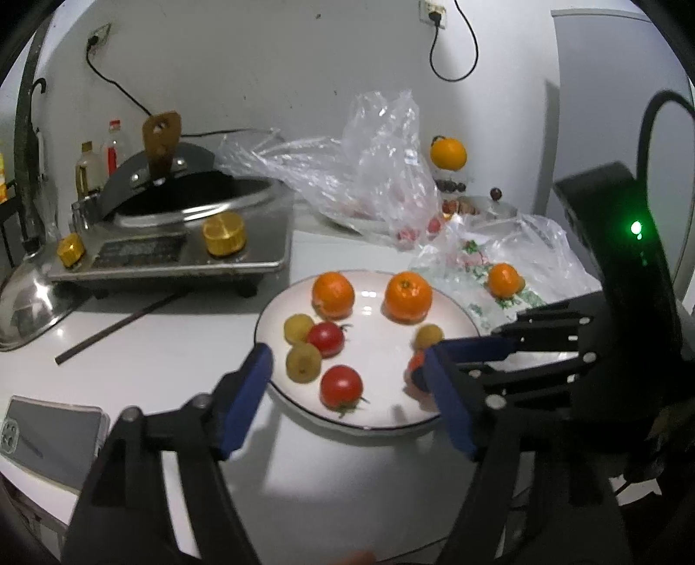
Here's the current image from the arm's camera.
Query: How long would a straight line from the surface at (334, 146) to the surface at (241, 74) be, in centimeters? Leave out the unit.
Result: 33.3
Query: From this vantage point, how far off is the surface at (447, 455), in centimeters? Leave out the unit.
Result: 13.4
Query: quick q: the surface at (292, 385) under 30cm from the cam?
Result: yes
